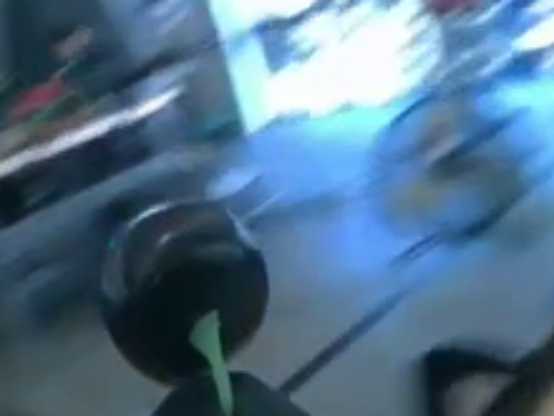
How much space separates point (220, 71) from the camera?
4.504 metres

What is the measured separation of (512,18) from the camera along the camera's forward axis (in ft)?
14.570

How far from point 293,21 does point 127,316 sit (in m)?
4.654

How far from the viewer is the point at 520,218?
366.0cm

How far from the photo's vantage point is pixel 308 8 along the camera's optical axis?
15.178 ft

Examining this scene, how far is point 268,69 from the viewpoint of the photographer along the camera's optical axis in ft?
15.340

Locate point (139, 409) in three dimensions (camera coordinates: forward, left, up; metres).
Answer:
(2.837, 0.491, -0.719)

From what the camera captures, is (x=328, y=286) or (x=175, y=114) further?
(x=175, y=114)

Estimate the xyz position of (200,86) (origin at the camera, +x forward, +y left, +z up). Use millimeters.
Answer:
(4424, 425, 643)

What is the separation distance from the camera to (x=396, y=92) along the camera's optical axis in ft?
15.221

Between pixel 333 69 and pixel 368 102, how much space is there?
266mm

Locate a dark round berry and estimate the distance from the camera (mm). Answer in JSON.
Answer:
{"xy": [185, 286], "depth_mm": 105}

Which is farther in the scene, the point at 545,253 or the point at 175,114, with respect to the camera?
the point at 175,114

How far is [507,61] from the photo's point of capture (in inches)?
176.41

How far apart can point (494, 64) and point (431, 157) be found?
127.0 centimetres

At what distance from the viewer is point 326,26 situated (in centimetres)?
463.3

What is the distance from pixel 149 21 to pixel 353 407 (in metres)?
2.540

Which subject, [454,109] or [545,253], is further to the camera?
[454,109]
